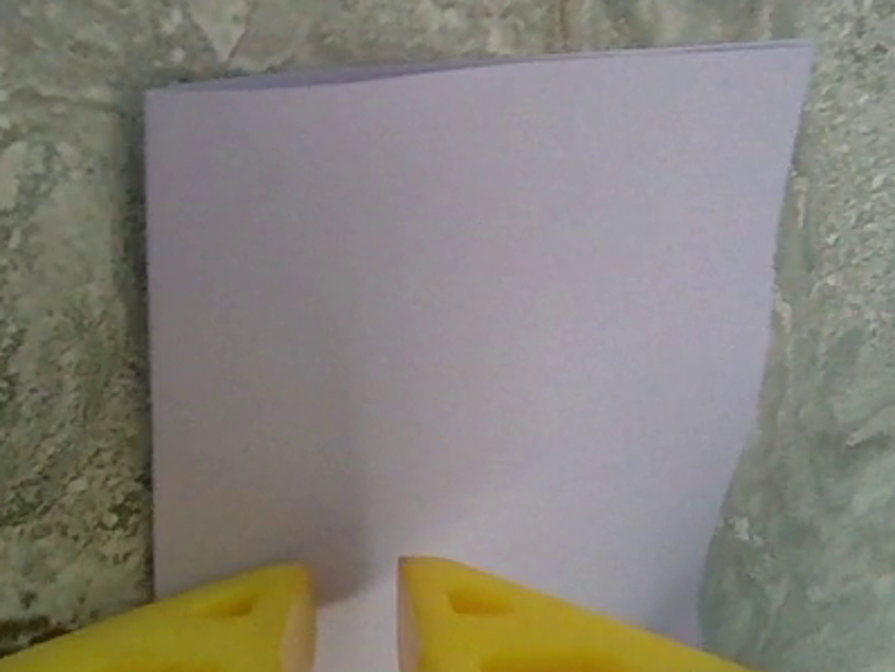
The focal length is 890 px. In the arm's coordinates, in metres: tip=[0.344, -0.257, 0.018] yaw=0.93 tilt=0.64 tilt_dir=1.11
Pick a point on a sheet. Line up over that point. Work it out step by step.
Sheet: at (457, 320)
Going straight down, the gripper lands at: (335, 598)
Gap right in the picture ≈ 0.014 m
Gap up in the picture ≈ 0.029 m
Picture right, in the arm's axes = (cos(yaw), sin(yaw)) = (cos(0.93), sin(0.93)) = (0.598, 0.802)
Picture up, in the arm's axes = (-sin(yaw), cos(yaw)) = (-0.802, 0.598)
Move = gap right * picture right + gap up * picture up = 0.014 * (0.598, 0.802) + 0.029 * (-0.802, 0.598) = (-0.015, 0.029) m
Target = tip + move = (0.344, -0.257) + (-0.015, 0.029) = (0.329, -0.228) m
Distance to move = sqrt((-0.015)^2 + 0.029^2) = 0.033 m
Lined up before the move (within 0.02 m)? 0.033 >= 0.02, so no
